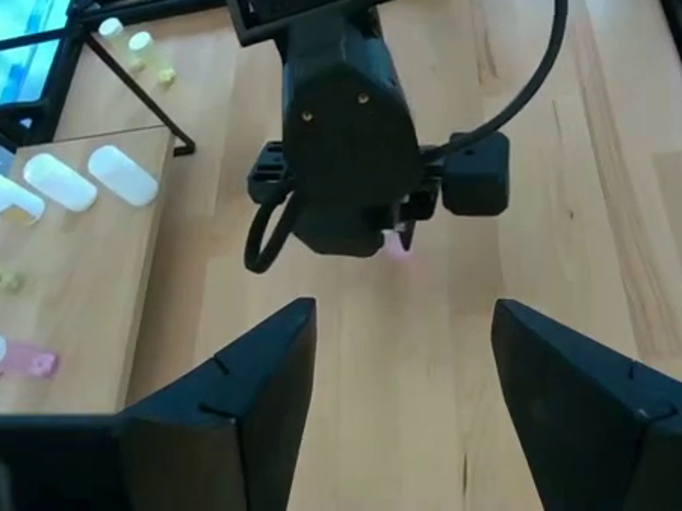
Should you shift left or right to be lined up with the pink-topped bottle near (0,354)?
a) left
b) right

a)

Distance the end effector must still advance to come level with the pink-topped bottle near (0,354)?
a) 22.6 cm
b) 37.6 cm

a)

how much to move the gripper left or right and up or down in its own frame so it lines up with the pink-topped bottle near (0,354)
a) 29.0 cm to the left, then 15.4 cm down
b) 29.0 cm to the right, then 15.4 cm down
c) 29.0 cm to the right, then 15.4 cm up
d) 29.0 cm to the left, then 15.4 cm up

a)

